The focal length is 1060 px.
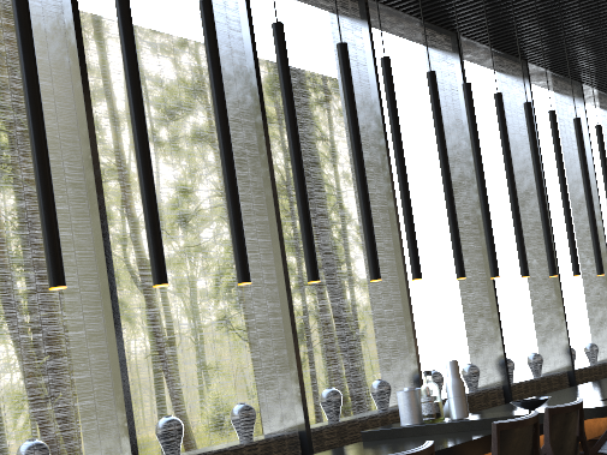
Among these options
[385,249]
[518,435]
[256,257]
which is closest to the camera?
[518,435]

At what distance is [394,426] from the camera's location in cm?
625

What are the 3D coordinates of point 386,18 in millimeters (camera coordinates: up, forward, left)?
(1673, 8682, -674)

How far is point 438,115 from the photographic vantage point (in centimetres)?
640

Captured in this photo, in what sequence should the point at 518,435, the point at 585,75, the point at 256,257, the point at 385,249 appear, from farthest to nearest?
1. the point at 585,75
2. the point at 385,249
3. the point at 256,257
4. the point at 518,435

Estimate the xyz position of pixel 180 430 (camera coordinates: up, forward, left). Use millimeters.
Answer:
(-1135, 5953, 682)

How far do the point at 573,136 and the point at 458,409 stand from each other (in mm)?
6683

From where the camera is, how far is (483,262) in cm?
930

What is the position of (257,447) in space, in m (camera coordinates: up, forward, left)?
(-1.33, 6.39, 0.28)

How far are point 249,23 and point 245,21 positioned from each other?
0.09 feet

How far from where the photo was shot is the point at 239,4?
710 cm

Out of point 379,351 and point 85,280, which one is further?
point 379,351

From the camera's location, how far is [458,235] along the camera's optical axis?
20.7 ft

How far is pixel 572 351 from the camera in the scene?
34.7 ft

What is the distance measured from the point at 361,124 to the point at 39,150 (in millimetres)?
4428

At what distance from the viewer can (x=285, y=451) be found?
21.7 feet

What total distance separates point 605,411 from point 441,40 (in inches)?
190

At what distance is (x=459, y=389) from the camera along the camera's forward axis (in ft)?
19.8

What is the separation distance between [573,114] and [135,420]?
25.6ft

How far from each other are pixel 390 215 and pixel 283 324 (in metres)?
1.68

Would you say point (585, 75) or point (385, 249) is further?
point (585, 75)

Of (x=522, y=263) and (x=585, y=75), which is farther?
(x=585, y=75)

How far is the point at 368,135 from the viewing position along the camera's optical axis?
812 centimetres
